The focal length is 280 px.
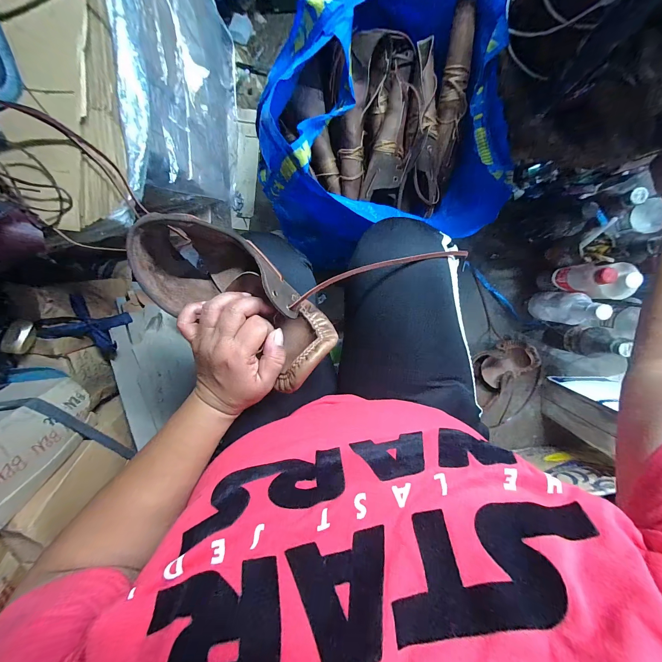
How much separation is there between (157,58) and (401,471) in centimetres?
53.8

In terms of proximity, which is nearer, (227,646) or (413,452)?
(227,646)

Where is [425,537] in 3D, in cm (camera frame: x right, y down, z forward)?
(5.3, 11.5, 15.8)

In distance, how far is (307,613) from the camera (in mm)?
144

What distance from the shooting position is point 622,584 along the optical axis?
0.403ft

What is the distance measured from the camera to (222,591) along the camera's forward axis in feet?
0.493

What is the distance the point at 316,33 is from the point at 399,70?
0.234 metres

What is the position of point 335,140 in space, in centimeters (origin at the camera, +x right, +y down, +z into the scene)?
(0.9, -36.5, 54.2)

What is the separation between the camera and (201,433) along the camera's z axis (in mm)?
284

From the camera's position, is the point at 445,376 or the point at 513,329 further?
the point at 513,329

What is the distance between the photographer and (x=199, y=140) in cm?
46.7

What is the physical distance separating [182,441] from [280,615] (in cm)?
18.2

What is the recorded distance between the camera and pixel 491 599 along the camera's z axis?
0.453 feet

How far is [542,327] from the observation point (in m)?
0.710

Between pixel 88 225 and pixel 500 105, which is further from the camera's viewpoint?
pixel 500 105

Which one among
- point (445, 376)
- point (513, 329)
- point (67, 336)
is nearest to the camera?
point (445, 376)

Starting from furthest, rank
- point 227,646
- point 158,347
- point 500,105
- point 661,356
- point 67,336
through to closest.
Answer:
point 158,347 → point 67,336 → point 500,105 → point 661,356 → point 227,646

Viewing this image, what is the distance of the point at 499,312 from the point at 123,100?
808 mm

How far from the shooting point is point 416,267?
319 mm

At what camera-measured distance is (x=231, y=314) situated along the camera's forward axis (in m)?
0.264

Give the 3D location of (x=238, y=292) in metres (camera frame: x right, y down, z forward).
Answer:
(-0.096, -0.040, 0.294)

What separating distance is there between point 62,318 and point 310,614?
53.5 cm

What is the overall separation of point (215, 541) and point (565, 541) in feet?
0.625
